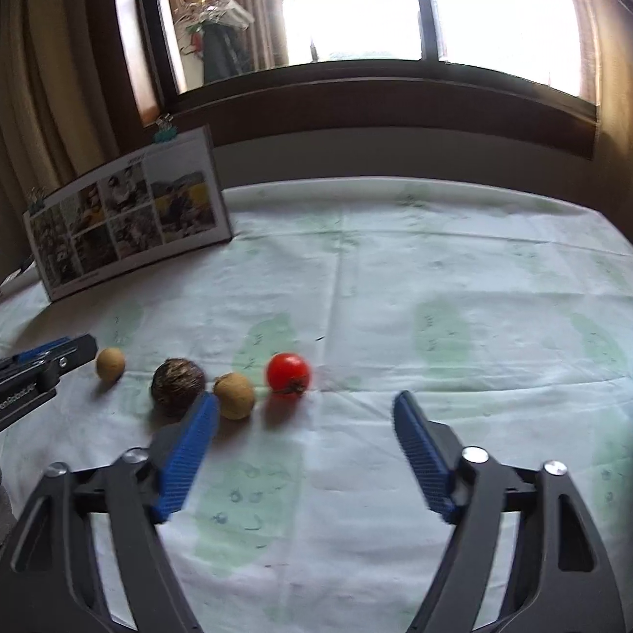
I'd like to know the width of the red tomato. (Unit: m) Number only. 0.026
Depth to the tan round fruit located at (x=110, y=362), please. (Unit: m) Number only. 0.196
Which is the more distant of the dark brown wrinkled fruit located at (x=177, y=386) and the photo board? photo board
